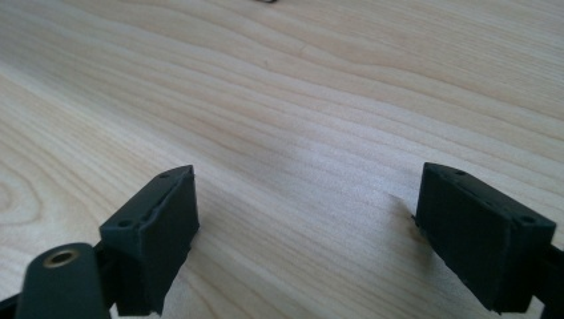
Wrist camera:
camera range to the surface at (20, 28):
0.151m
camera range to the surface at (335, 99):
0.128m
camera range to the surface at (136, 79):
0.134m
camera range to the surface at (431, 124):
0.122m
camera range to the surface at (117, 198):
0.107m
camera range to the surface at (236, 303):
0.091m
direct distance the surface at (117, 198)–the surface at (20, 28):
0.121m
